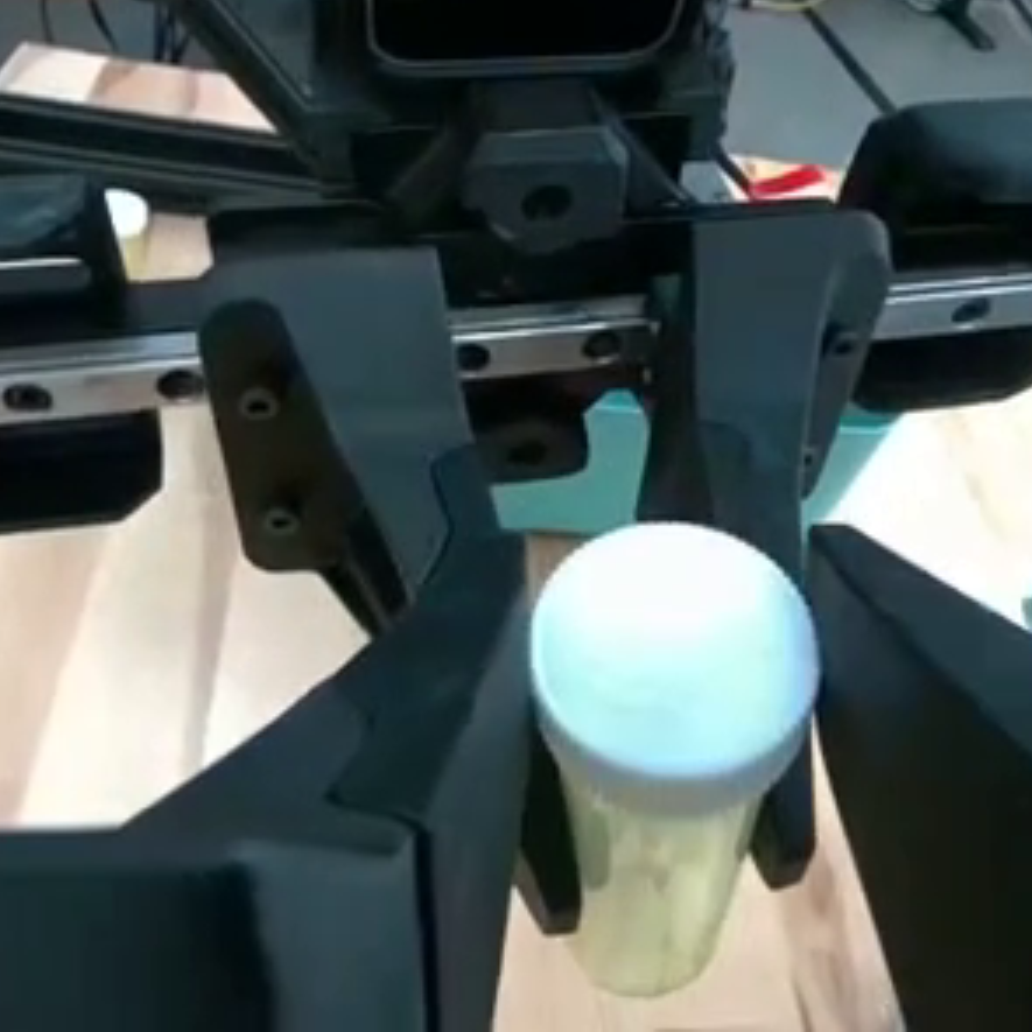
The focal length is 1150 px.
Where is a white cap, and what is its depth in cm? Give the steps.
Location: (676, 659)
Edge pixels: (673, 526), (673, 813)
Size in pixels = 813 - 526 = 287 px
Real size ≈ 2.5 cm
Distance = focal length * real size / size in pixels = 1150 * 2.5 / 287 = 10.0 cm
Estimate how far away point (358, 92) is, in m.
0.16
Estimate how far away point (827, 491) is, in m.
0.45
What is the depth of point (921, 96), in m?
3.56
